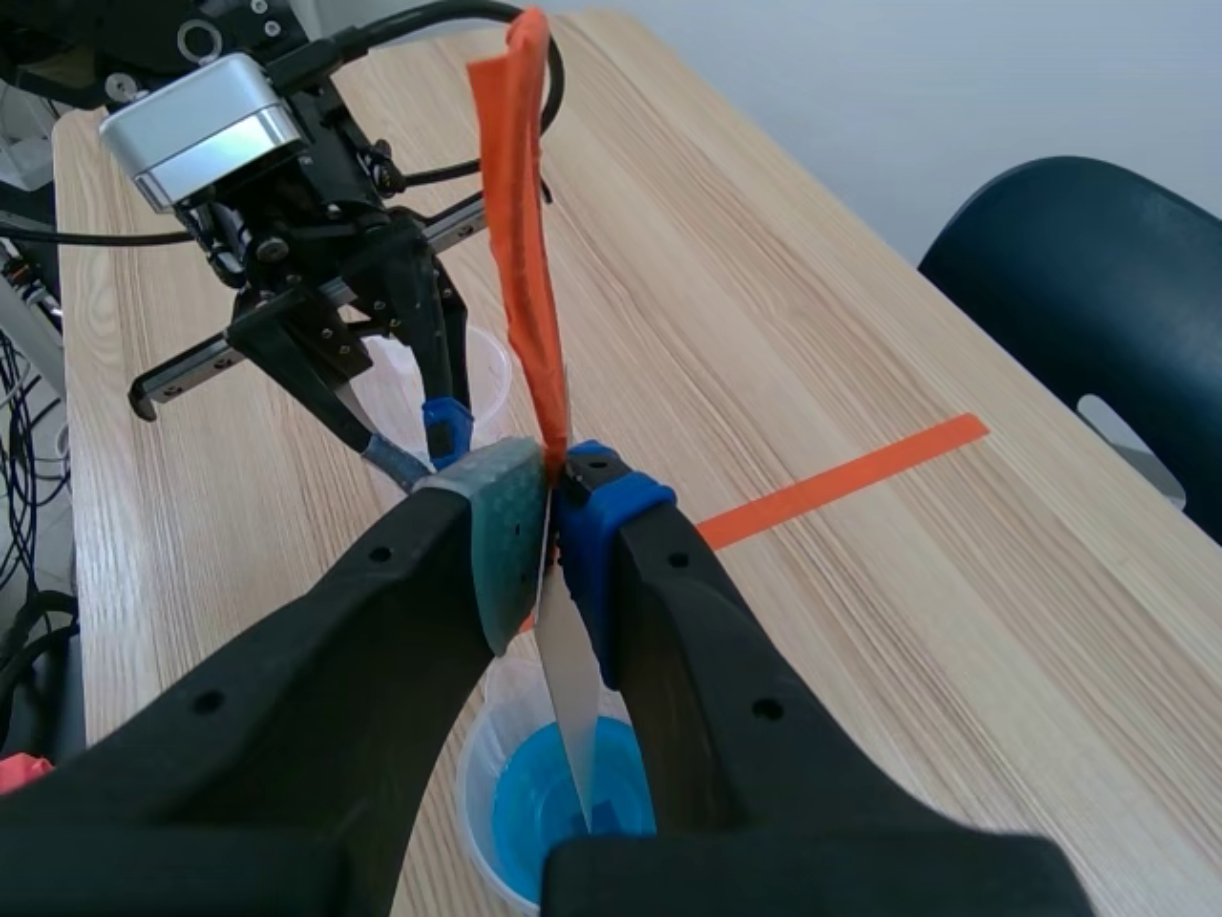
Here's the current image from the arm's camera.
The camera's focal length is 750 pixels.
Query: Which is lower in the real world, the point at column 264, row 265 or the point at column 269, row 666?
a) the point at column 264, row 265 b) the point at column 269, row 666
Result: a
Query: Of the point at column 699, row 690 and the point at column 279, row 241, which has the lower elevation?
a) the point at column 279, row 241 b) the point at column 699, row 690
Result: a
